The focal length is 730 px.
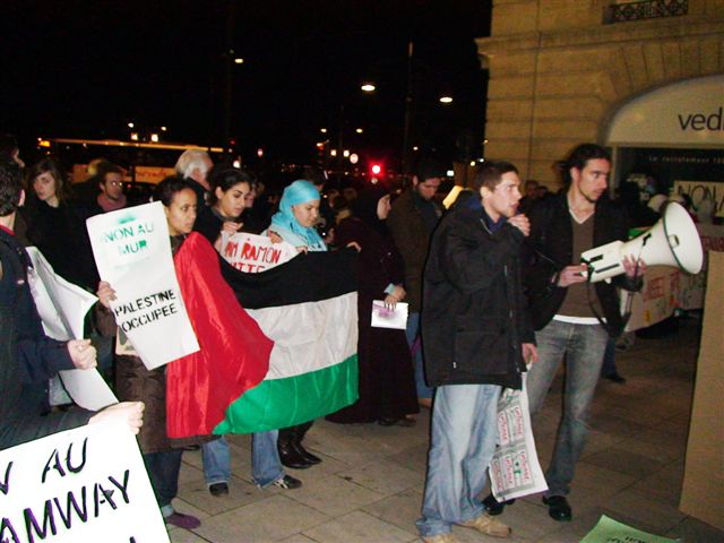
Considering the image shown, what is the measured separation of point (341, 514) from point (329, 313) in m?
1.25

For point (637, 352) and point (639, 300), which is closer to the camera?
point (639, 300)

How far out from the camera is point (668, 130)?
43.9 feet

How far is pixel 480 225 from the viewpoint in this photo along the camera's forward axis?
361 cm

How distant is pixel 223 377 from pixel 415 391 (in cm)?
229

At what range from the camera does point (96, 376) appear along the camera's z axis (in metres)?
2.97

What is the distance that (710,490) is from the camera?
12.5ft

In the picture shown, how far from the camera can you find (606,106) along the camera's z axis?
13.7 metres

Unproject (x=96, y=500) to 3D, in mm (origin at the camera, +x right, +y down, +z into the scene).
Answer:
(-847, 731, 2340)

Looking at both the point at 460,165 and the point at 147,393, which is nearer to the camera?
the point at 147,393

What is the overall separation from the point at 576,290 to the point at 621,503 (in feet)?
4.56

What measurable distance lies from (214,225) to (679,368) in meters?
5.89

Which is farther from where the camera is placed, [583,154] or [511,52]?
[511,52]

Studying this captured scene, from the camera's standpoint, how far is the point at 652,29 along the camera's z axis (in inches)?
509

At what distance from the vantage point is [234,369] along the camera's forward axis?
3857 millimetres

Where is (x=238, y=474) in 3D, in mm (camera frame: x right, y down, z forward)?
(-782, 1282, 4629)

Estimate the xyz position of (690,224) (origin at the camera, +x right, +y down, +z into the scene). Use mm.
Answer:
(1638, -234, 3654)

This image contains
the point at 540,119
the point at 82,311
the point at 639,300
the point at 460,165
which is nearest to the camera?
the point at 82,311

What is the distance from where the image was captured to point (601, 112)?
13781mm

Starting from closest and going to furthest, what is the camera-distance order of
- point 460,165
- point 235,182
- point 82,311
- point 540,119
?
point 82,311, point 235,182, point 460,165, point 540,119

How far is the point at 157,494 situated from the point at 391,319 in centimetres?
219

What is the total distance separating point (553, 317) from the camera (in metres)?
4.14

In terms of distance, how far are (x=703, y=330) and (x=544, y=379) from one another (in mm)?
871
